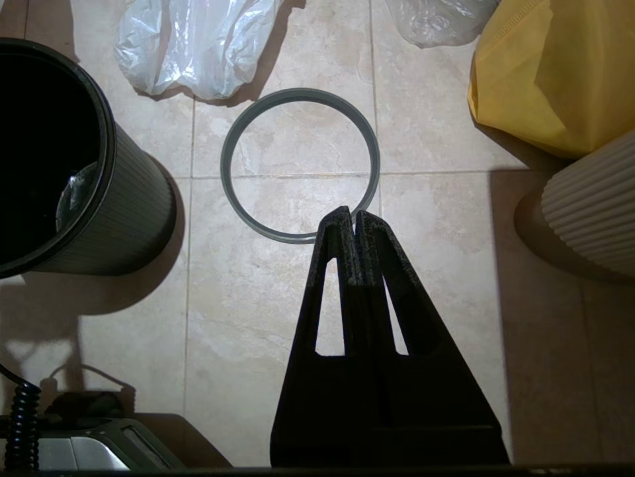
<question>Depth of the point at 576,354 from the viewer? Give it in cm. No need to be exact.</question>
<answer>63 cm.</answer>
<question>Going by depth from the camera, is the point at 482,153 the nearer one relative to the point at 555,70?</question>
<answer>No.</answer>
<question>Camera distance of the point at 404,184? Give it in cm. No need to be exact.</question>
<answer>68 cm.</answer>
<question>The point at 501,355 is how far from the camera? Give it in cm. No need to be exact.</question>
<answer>64 cm.</answer>
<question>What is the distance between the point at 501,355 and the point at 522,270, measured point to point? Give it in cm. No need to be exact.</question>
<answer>13 cm.</answer>
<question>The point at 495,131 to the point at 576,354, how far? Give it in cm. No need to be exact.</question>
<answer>37 cm.</answer>
